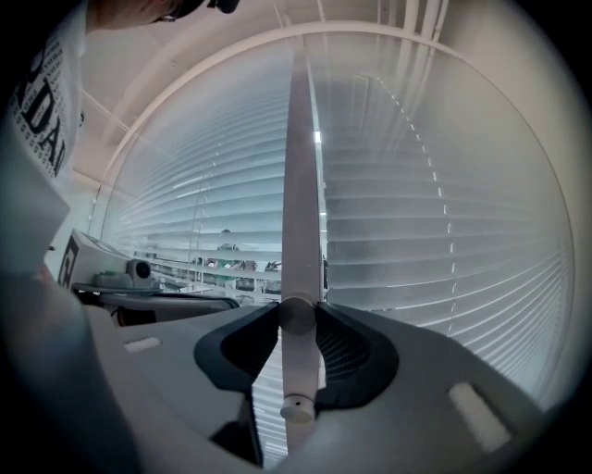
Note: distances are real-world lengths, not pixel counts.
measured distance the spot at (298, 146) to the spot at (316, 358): 19.8 centimetres.
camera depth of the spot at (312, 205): 12.0 centimetres.
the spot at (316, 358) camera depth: 9.3 centimetres.
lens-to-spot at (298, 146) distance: 13.0 centimetres.
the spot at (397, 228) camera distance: 13.4 centimetres.
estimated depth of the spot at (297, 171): 12.6 centimetres.
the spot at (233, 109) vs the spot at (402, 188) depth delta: 12.1 centimetres.
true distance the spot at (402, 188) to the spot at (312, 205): 12.0 centimetres.
